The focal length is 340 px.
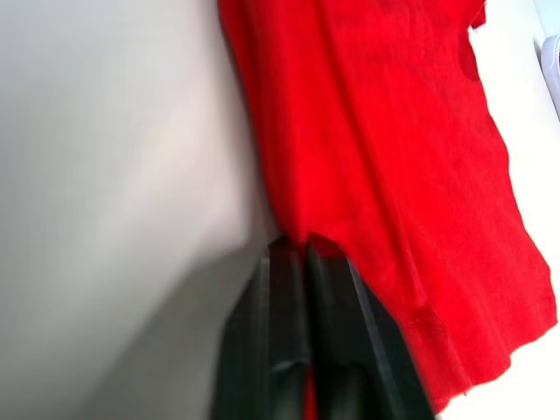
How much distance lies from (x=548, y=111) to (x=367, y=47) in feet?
1.125

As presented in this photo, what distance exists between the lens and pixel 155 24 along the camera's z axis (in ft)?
0.292

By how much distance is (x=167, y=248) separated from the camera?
0.078 m

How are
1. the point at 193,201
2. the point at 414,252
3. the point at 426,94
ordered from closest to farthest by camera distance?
the point at 193,201 < the point at 414,252 < the point at 426,94

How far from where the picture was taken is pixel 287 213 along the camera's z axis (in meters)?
0.090

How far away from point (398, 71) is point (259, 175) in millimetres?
102

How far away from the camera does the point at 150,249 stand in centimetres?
7.6

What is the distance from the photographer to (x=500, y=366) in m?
0.136

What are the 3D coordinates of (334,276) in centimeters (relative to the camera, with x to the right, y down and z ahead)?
(1.1, 1.4, 7.1)

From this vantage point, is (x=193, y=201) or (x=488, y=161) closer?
(x=193, y=201)

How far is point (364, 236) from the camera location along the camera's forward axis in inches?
4.38

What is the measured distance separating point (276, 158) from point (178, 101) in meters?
0.029

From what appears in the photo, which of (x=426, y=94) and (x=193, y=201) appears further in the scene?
(x=426, y=94)

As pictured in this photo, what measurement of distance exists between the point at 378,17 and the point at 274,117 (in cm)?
10.3

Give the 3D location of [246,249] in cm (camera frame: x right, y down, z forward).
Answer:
(-0.9, 1.1, 9.2)

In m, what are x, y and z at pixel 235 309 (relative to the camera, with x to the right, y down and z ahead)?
(-0.008, 0.019, 0.065)

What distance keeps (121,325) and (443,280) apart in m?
0.110

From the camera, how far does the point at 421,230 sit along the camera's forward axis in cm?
13.1

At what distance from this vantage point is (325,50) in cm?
12.5

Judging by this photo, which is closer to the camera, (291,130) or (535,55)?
(291,130)

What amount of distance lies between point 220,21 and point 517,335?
0.186 meters

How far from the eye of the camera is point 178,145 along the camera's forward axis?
0.086 meters

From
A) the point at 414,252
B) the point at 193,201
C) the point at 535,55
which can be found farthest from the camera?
the point at 535,55
